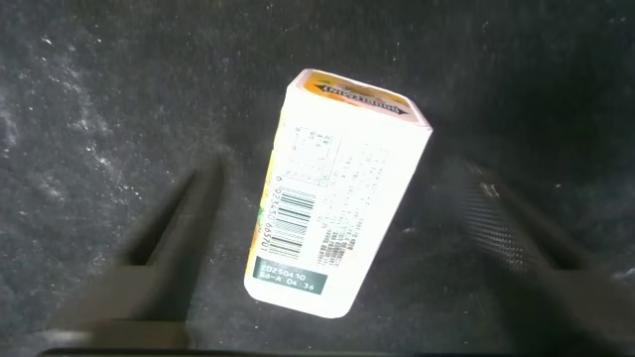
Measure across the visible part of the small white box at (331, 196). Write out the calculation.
Physical span ≈ 4.1 cm
Edges: (264, 178), (394, 213)
Span in pixels = √((394 − 264)² + (213 − 178)²) = 135 px
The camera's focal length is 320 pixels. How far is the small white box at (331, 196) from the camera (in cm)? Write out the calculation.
Distance from the camera = focal length × physical span / span in pixels = 320 × 4.1 / 135 = 9.7 cm
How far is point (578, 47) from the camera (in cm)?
10.7
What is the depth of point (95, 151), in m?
0.14
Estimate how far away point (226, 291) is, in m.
0.17
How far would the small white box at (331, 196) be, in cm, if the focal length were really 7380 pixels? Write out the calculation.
Distance from the camera = focal length × physical span / span in pixels = 7380 × 4.1 / 135 = 224.1 cm
